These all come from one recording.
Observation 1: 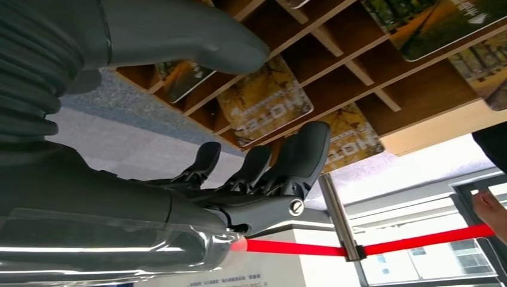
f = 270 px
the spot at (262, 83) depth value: 18.4 centimeters.
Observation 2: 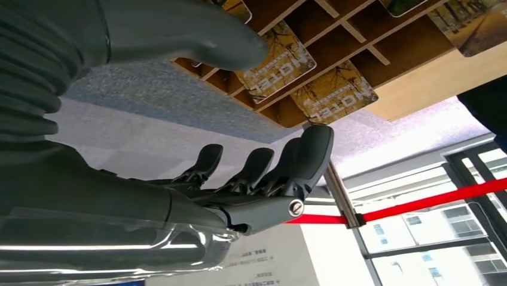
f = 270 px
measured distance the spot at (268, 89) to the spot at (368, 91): 8.6 centimeters.
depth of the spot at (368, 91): 22.8 centimeters.
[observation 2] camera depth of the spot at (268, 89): 22.0 centimeters.
